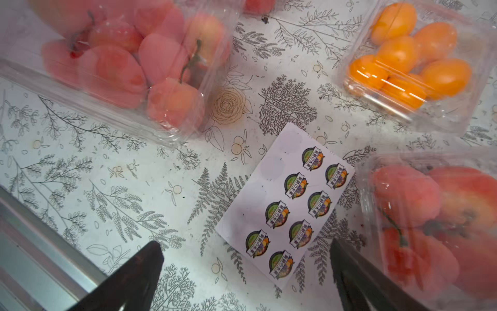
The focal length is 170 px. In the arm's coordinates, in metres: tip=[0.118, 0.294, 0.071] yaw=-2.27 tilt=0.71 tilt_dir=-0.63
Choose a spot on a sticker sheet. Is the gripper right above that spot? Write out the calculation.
Sticker sheet: pixel (277, 215)
Going straight down, the gripper lands at: (250, 231)
Error right in the image: about 0.024 m
Error up in the image: about 0.014 m
Image right, in the arm's axes = (cos(yaw), sin(yaw)) = (cos(-2.27), sin(-2.27)) = (-0.644, -0.765)
Image up, in the arm's axes = (-sin(yaw), cos(yaw)) = (0.765, -0.644)
Move = error right * image right + error up * image up = 0.024 * (-0.644, -0.765) + 0.014 * (0.765, -0.644) = (-0.005, -0.027) m
Goal = tip + move = (0.118, 0.294) + (-0.005, -0.027) = (0.113, 0.267) m
Length of the move = sqrt((-0.005)^2 + (-0.027)^2) = 0.027 m
Lined up (within 0.02 m)? 0.027 >= 0.02, so no
